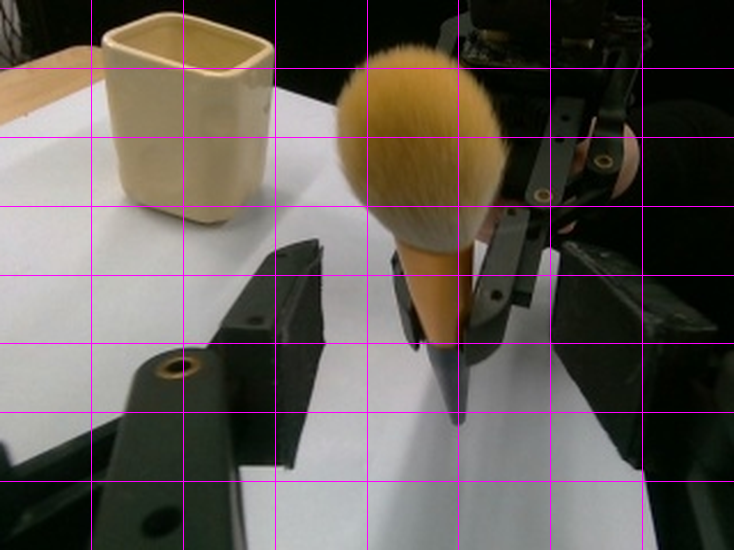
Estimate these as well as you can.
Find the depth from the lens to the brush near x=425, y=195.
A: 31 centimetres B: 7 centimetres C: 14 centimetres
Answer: B
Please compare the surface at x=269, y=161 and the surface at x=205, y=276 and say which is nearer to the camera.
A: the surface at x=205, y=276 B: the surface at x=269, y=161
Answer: A
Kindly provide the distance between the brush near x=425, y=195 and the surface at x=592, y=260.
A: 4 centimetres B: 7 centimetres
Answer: A
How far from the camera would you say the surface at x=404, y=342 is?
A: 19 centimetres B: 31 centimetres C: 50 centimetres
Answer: B
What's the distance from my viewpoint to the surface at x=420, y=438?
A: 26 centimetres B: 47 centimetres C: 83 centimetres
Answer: A
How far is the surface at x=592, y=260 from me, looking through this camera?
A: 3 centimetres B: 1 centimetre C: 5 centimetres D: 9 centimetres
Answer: D
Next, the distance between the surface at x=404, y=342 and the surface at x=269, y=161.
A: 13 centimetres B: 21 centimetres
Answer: B
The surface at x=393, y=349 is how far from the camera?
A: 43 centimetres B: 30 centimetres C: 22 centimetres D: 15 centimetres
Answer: B
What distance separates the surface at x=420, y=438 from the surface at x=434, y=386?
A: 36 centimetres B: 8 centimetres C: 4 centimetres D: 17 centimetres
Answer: C
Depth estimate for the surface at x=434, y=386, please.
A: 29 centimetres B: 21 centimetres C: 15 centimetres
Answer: A
